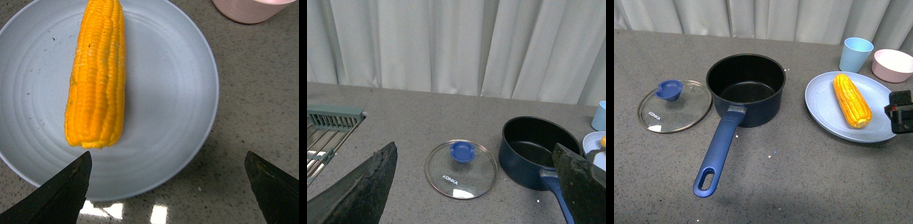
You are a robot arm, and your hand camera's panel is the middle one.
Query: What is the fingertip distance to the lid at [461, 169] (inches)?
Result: It's 13.8 inches.
